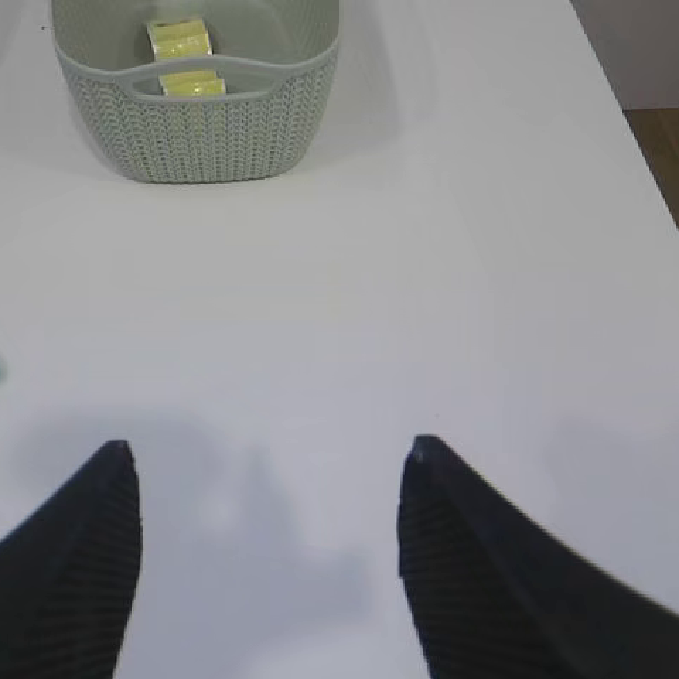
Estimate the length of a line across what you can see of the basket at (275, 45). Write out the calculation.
Physical span ≈ 13.5 cm
Opposite edges: (71, 91), (328, 91)
Span in pixels = 328 − 71 = 257 px
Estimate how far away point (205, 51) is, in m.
0.463
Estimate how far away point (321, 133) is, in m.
0.447
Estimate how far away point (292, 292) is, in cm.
38.1
